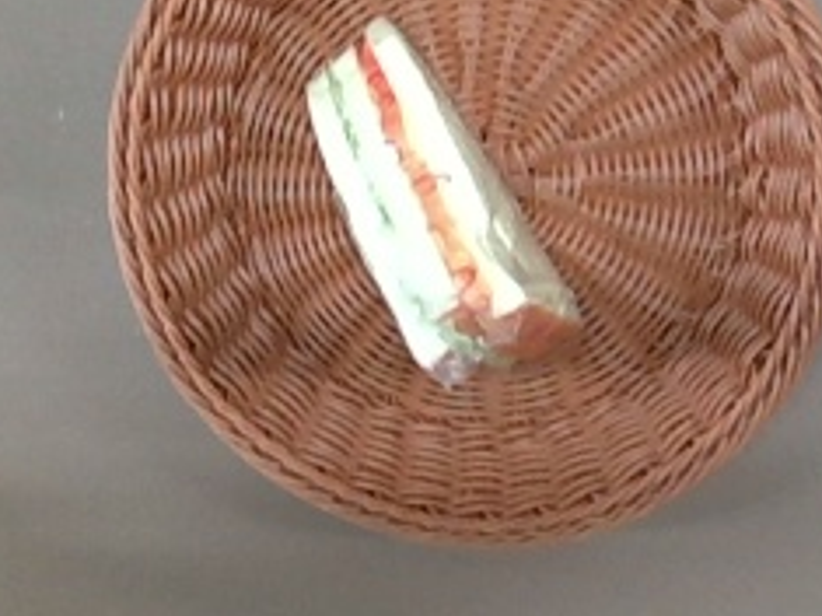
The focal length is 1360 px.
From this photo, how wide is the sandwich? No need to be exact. 55 millimeters
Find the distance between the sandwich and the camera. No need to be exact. 489 millimeters
